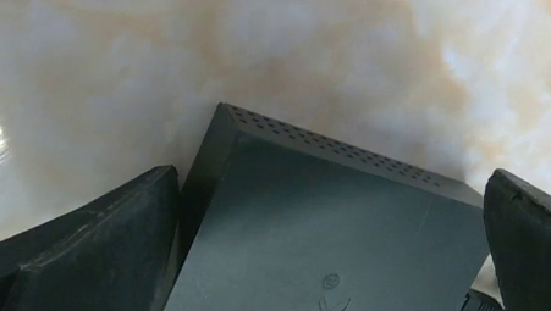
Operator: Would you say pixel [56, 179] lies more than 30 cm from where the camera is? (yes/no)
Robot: No
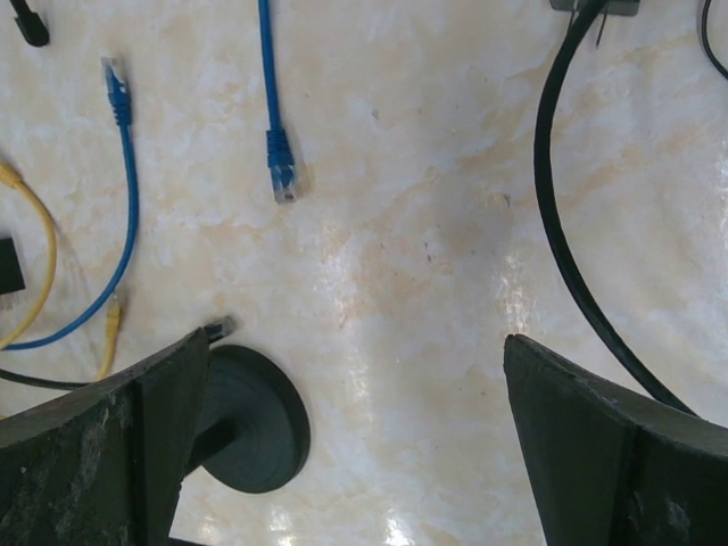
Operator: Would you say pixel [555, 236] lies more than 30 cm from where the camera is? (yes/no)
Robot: No
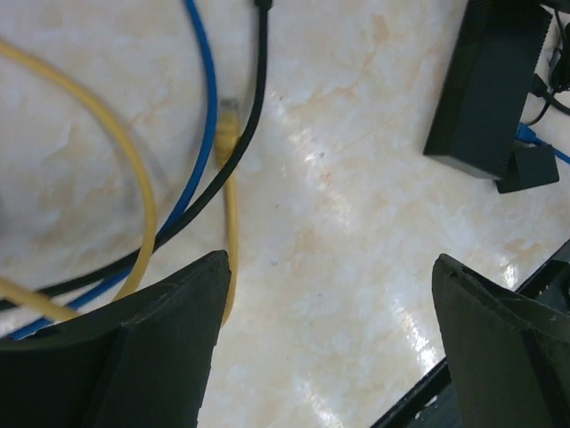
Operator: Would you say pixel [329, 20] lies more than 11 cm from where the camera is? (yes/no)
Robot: Yes
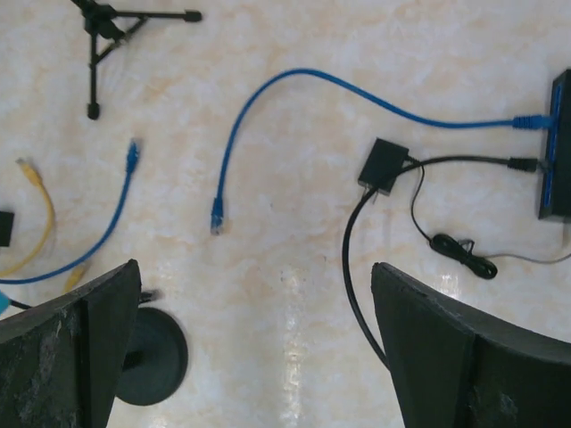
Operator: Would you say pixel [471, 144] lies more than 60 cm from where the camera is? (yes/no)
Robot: No
